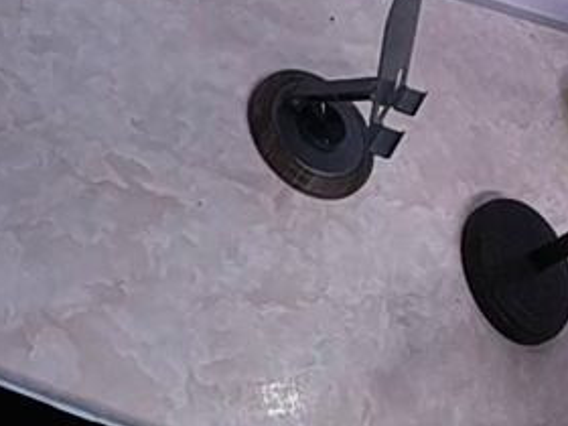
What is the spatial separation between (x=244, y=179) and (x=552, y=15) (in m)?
0.534

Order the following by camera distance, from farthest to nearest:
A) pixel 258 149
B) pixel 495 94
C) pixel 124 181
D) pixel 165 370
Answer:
pixel 495 94, pixel 258 149, pixel 124 181, pixel 165 370

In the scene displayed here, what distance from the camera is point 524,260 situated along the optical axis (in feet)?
1.655

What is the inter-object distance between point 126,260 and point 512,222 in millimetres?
297

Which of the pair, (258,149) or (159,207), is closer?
(159,207)

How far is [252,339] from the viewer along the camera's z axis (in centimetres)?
38.2

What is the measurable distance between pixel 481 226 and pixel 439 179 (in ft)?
0.153

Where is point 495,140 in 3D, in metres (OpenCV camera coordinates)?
(0.178, -0.058, 0.580)

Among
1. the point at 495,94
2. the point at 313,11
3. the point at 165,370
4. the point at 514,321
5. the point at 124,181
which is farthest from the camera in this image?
the point at 495,94

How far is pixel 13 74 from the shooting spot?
0.370 meters

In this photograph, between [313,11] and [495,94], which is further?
[495,94]

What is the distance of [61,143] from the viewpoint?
370 millimetres

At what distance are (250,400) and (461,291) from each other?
186 mm

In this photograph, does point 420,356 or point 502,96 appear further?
point 502,96

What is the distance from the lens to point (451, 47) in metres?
0.605

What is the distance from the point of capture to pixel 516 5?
745 millimetres

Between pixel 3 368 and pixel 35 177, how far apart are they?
10.2cm

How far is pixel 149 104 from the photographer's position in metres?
0.410

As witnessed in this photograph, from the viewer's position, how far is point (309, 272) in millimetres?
420

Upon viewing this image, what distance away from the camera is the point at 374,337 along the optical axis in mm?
425

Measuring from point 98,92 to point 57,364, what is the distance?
16.0cm

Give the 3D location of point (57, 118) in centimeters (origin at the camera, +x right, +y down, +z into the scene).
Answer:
(-12.3, -5.1, 37.4)

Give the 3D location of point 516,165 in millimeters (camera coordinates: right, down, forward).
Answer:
(195, -38, 580)
